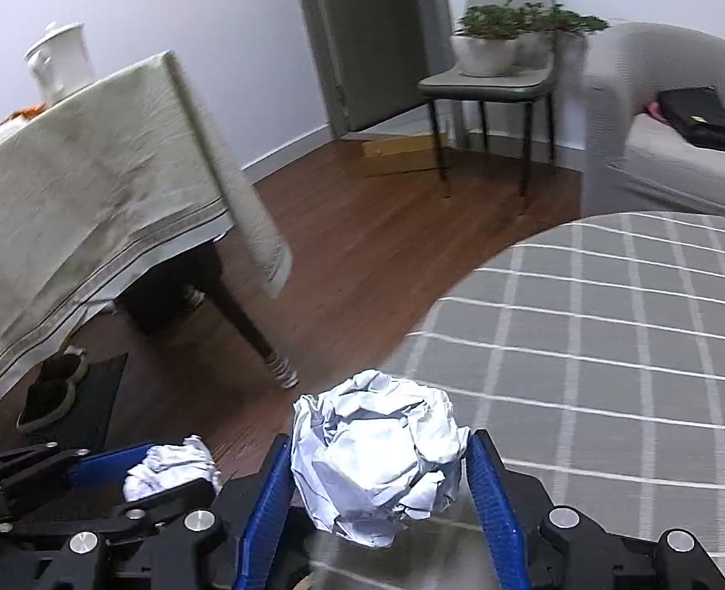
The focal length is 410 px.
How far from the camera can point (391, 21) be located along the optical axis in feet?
7.296

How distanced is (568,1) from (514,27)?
36.3 cm

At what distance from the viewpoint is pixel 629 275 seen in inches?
8.86

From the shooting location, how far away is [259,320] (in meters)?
1.123

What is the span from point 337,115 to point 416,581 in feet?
8.013

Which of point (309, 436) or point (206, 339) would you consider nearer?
point (309, 436)

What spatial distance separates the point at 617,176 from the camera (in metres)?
0.837

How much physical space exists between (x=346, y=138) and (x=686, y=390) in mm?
2350

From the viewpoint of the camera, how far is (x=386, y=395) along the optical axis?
11.2 centimetres

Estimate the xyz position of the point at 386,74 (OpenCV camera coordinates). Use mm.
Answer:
(139, -1420, 2371)

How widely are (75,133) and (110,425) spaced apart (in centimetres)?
81.6

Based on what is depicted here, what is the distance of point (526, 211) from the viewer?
1283mm

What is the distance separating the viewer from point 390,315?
1.022 m

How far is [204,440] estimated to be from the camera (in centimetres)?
83.2

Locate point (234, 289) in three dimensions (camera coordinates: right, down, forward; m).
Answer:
(-0.408, -0.022, 1.271)

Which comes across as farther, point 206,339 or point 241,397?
point 206,339

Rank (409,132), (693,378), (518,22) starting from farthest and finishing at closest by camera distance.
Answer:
1. (409,132)
2. (518,22)
3. (693,378)
